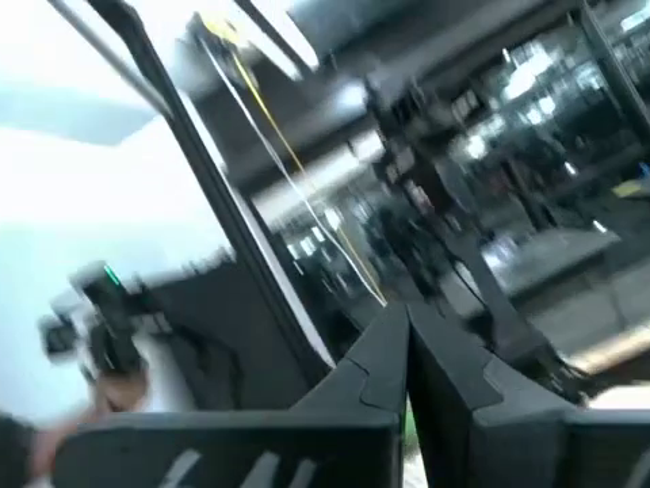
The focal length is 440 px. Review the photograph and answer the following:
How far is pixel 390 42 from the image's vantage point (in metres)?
3.74

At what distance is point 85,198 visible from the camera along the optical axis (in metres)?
3.41

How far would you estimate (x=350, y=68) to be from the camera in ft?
12.56

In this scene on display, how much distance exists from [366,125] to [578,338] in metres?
2.42

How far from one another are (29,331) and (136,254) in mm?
889

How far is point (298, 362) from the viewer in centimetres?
82.0

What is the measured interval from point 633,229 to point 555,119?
1.18 m

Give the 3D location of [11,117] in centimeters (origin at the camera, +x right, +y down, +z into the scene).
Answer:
(-202.9, -82.5, 304.1)

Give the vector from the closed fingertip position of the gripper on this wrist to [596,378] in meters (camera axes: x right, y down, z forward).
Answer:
(0.475, 0.228, 0.645)

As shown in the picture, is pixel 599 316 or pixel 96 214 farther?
pixel 96 214

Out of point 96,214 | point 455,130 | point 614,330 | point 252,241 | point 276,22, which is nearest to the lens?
point 455,130

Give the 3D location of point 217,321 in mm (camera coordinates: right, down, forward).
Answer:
(-805, 589, 3414)

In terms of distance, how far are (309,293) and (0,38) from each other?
273.4 cm

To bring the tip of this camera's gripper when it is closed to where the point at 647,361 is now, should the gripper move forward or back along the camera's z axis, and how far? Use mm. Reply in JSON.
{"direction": "forward", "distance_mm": 613}

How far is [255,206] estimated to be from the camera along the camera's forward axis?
4.19 metres

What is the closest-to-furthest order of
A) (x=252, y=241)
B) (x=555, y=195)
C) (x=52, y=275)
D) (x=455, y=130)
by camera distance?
1. (x=455, y=130)
2. (x=252, y=241)
3. (x=52, y=275)
4. (x=555, y=195)

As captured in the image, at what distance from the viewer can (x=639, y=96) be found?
11.533ft

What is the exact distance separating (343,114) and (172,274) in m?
1.98

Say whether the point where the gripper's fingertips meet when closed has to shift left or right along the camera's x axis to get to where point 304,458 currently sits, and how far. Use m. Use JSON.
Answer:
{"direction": "left", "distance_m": 0.023}

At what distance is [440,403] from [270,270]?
2.609 ft

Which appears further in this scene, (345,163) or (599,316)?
(345,163)

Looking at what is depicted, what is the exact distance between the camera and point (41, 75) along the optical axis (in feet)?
9.46

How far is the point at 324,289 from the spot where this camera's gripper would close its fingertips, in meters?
3.98

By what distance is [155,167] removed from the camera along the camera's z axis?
3980mm

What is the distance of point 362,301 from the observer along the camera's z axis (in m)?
3.98

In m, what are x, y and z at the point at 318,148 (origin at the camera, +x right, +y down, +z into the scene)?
(-0.044, -0.857, 3.966)
